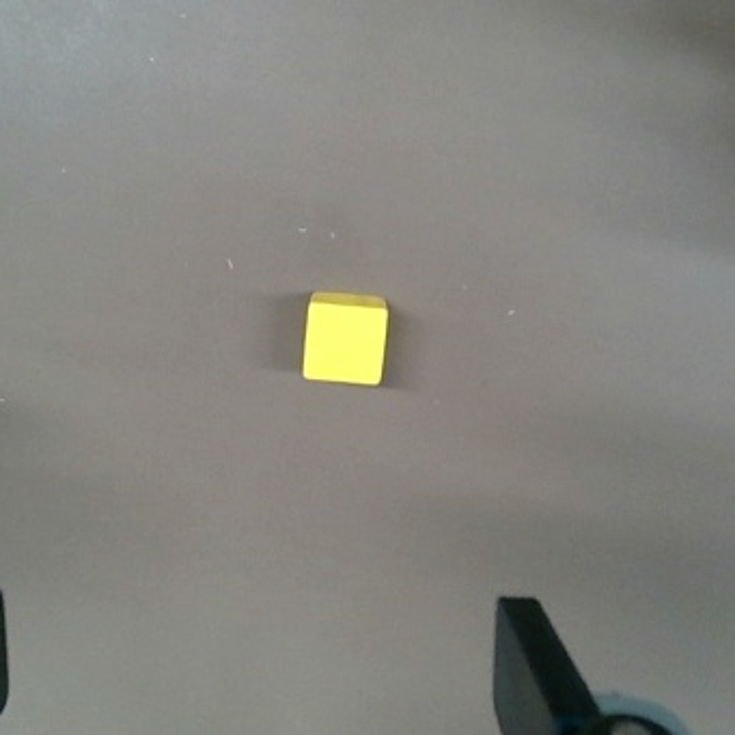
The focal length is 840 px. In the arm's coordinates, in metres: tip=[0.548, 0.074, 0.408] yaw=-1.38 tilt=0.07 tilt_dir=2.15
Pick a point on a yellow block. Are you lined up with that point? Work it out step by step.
Yellow block: at (343, 341)
Going straight down, the gripper lands at: (330, 327)
Gap right in the image ≈ 0.008 m
Gap up in the image ≈ -0.010 m
Image right, in the arm's axes = (cos(yaw), sin(yaw)) = (cos(-1.38), sin(-1.38)) = (0.190, -0.982)
Image up, in the arm's axes = (-sin(yaw), cos(yaw)) = (0.982, 0.190)
Move = gap right * image right + gap up * image up = 0.008 * (0.190, -0.982) + (-0.010) * (0.982, 0.190) = (-0.008, -0.010) m
Target = tip + move = (0.548, 0.074) + (-0.008, -0.010) = (0.540, 0.064) m
Distance to move = sqrt((-0.008)^2 + (-0.010)^2) = 0.013 m
Lined up (within 0.02 m)? 0.013 < 0.02, so yes
